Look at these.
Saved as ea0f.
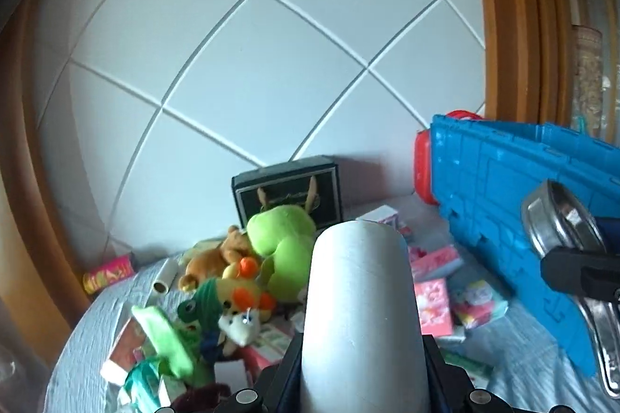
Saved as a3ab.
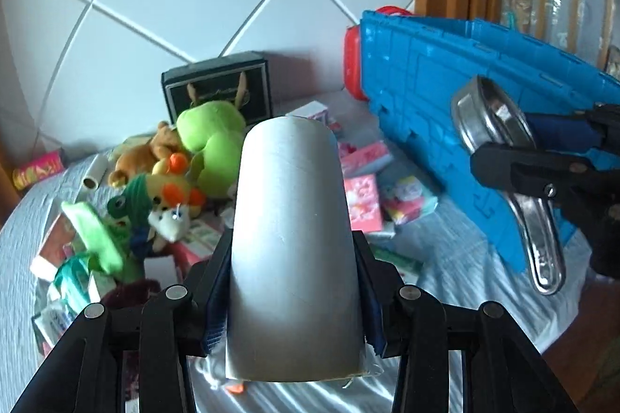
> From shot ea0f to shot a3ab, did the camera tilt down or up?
down
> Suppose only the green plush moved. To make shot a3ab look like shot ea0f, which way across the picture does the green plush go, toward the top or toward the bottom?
toward the bottom
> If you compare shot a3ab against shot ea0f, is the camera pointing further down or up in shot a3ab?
down
